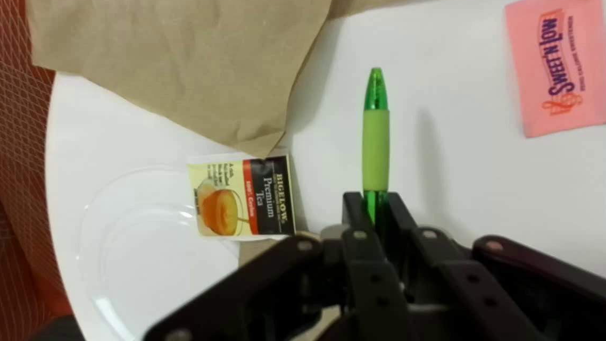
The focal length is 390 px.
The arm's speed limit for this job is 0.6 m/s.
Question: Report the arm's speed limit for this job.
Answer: The arm's speed limit is 0.6 m/s.

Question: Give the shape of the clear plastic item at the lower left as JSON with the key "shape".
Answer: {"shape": "round"}

Question: Quick one: depth of the tea sachet located at (243,196)? In centimeters, please. A rough figure will do. Reply in plain English.
Answer: I'd estimate 23 centimeters.

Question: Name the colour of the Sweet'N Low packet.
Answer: The Sweet'N Low packet is pink.

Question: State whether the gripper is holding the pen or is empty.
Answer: Holding the pen

Question: What's the camera's distance to the green pen located at (376,148)? In centimeters, please. A rough figure will do. Reply in plain English.
Answer: 16 centimeters or so.

